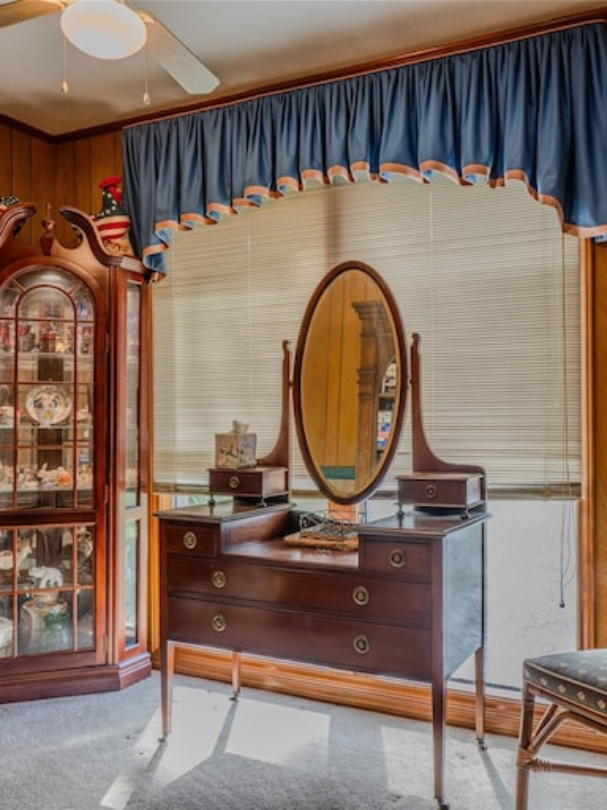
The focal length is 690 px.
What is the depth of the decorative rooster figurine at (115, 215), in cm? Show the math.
Edge pixels: (106, 178), (122, 256)
Physical size ≈ 38.0 cm
Apparent size = √((122 - 106)² + (256 - 178)²) = 80 px
Depth = focal length · physical size / apparent size = 690 · 38.0 / 80 = 327.8 cm
